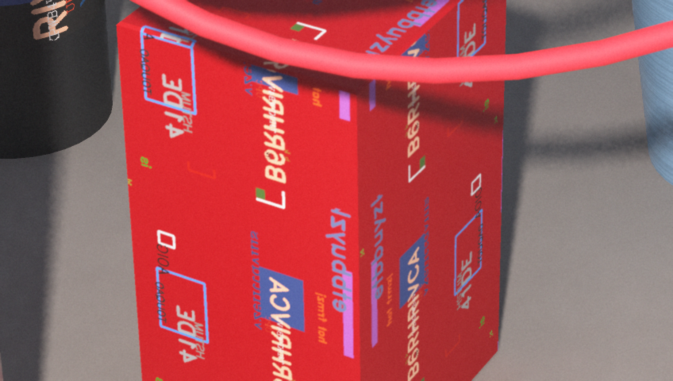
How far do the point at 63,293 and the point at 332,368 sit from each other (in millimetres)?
129

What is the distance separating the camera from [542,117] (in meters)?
0.828

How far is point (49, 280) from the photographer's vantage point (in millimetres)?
757

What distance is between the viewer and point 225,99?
62.4 centimetres

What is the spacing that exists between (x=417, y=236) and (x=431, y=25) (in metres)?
0.058

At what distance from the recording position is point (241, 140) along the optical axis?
62.8 cm

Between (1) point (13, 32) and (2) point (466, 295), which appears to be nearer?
(2) point (466, 295)

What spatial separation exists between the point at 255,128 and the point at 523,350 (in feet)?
0.455

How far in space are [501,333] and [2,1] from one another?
0.184 meters

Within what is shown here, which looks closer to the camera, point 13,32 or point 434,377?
point 434,377

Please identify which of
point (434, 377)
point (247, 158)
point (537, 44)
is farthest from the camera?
point (537, 44)

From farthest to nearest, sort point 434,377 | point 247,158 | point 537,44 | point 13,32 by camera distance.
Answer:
point 537,44 → point 13,32 → point 434,377 → point 247,158

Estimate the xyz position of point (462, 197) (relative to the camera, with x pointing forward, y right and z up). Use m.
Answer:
(0.672, 0.033, -0.002)

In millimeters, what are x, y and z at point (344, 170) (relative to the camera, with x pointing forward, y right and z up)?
(615, 2, 5)

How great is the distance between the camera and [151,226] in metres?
0.659

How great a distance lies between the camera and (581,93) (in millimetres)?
840

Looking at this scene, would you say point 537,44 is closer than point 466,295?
No

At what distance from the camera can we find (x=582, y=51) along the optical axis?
1.701 feet

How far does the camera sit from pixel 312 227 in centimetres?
63.0

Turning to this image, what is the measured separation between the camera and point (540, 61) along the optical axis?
521mm

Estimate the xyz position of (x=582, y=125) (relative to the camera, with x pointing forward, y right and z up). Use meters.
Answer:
(0.824, 0.078, 0.021)

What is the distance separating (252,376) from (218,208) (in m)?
0.050

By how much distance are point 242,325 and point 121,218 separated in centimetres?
13.3
